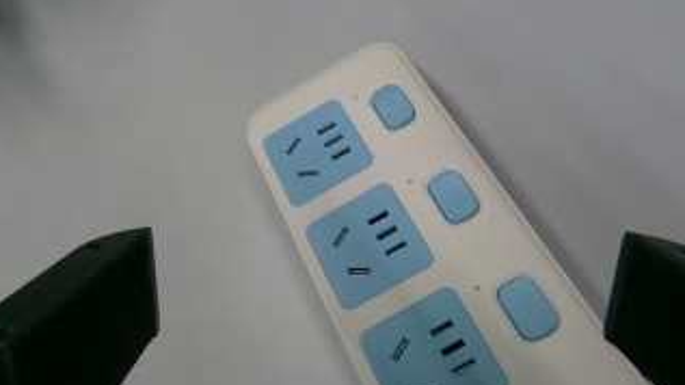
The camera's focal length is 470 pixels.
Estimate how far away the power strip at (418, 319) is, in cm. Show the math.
Actual size ≈ 6.9 cm
Edge pixels: (355, 366), (534, 234)
Size in the image = sqrt((534 - 355)^2 + (366 - 234)^2) = 222 px
Depth = focal length * actual size / size in the image = 470 * 6.9 / 222 = 14.6 cm
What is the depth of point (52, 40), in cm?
29.0
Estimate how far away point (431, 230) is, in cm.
15.4
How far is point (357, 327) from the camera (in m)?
0.150
